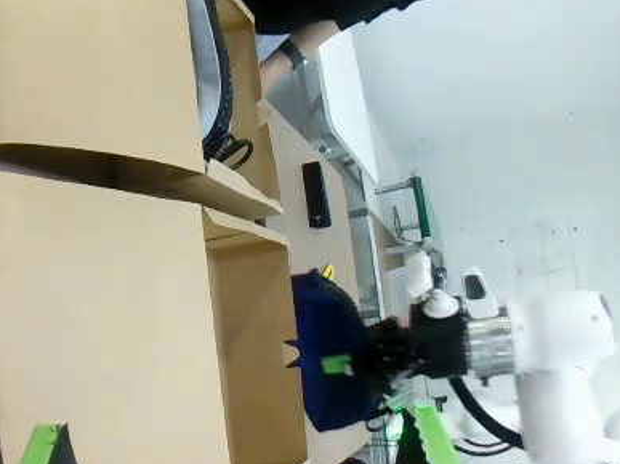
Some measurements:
Tell me the distance from the viewpoint to pixel (588, 191).
=> 12.0 ft
Now find how far pixel (572, 383) is from pixel (229, 296).
=> 1.4 ft
the depth at pixel (229, 296)?
=> 2.0 ft
i need the depth for pixel (82, 221)
=> 1.0 ft
Estimate, in the real 3D scene, the distance from pixel (596, 197) to pixel (82, 221).
=> 12.9 ft
What's the z-distance of pixel (569, 200) from the camera?
=> 12.1 ft
From this vantage point, how far off is pixel (583, 13)?
=> 9.2 ft
Pixel (572, 383) and pixel (596, 197): which one is nearer to the camera?
=> pixel (572, 383)
